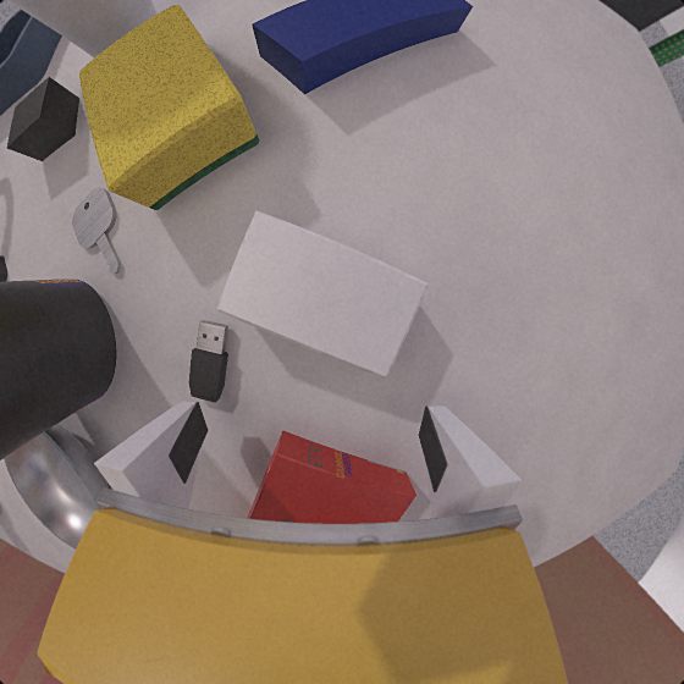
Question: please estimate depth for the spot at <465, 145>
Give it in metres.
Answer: 0.113

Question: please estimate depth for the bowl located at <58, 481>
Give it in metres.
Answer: 0.124

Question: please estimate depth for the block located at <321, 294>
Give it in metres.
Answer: 0.092

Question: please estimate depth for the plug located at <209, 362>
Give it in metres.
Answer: 0.115

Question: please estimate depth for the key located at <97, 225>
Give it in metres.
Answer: 0.103

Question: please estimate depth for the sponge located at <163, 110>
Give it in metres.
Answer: 0.069

